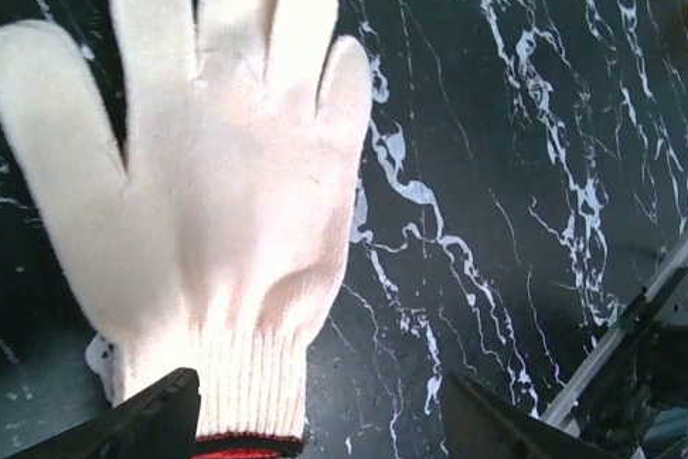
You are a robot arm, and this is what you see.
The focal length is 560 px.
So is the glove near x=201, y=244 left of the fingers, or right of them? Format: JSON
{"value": "left"}
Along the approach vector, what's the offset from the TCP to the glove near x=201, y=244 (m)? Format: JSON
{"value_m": 0.072}
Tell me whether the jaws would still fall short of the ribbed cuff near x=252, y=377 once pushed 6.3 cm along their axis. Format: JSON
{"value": false}
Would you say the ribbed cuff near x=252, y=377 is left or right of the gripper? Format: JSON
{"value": "left"}
